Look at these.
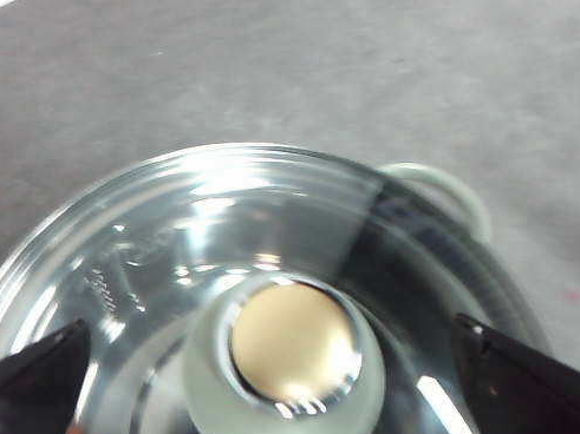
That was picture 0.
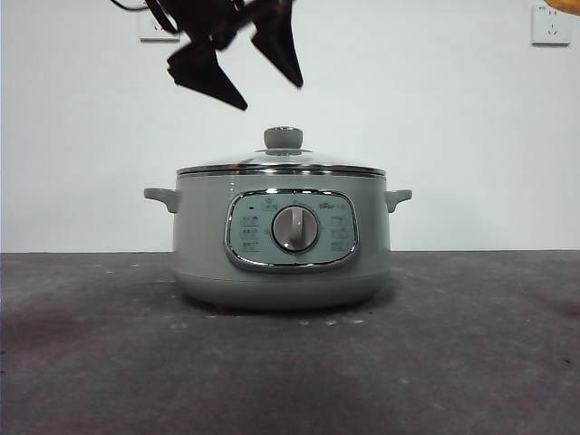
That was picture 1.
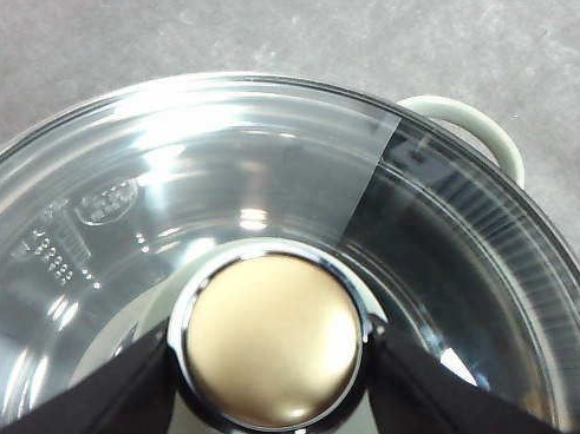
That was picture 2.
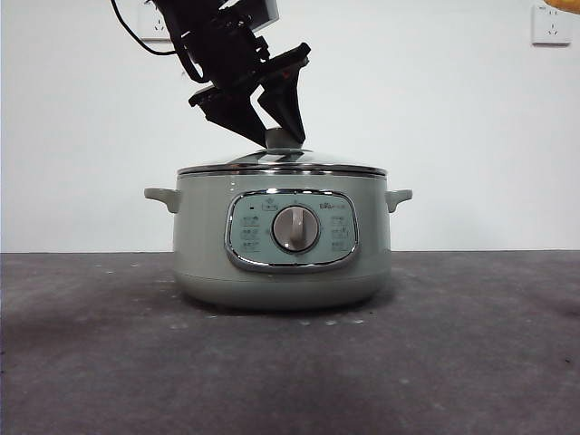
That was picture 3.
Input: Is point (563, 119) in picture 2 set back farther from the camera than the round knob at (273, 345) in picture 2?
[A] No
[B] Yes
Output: [B]
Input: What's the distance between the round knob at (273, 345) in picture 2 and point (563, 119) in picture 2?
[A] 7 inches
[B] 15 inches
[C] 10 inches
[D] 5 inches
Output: [B]
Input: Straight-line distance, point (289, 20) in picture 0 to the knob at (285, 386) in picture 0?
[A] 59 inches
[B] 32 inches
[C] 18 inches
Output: [C]
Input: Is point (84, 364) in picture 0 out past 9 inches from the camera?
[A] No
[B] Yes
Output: [A]
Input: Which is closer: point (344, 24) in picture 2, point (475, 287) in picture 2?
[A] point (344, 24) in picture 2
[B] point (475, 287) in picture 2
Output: [B]
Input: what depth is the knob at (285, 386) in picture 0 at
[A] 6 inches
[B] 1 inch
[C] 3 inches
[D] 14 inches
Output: [A]
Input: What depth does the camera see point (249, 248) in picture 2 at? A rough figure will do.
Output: 5 inches
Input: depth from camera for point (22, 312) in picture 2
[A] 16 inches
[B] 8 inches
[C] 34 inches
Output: [B]
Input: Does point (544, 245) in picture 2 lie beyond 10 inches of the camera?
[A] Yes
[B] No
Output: [B]
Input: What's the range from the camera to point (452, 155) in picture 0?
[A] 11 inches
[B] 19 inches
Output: [B]
